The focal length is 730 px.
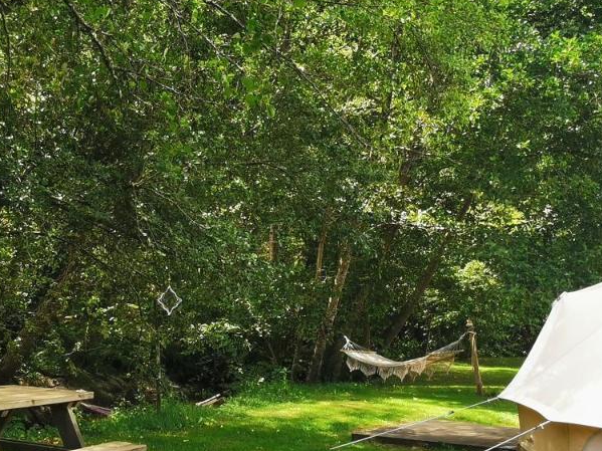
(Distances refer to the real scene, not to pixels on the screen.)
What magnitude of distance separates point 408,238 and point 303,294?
8.91 ft

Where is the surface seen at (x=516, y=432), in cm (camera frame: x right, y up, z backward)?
(243, -234, -817)

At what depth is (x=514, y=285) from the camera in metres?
13.7

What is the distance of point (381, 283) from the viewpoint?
1728 centimetres

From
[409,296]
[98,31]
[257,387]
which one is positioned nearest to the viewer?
[98,31]

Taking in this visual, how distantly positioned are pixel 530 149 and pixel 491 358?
49.3ft

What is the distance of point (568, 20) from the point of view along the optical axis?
15.6m

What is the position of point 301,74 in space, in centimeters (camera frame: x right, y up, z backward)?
(0, 88, -432)

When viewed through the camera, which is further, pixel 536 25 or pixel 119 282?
pixel 536 25

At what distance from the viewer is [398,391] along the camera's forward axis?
15062 mm

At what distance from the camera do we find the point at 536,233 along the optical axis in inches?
567

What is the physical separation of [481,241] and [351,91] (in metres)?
4.65

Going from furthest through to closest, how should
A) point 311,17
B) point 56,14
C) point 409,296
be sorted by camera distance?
point 409,296, point 311,17, point 56,14

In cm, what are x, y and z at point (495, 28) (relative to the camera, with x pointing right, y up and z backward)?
(338, 341, -1274)

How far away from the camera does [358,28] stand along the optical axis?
8711 mm

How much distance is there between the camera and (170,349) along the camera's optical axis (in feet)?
45.3

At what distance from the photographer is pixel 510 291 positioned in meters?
13.8

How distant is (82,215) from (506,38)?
9.45 metres

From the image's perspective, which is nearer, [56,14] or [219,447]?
[56,14]

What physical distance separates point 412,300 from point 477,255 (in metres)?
3.12

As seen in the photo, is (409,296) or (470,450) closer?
(470,450)

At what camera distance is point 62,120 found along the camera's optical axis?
6865 mm

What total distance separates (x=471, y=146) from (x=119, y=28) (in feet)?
32.5
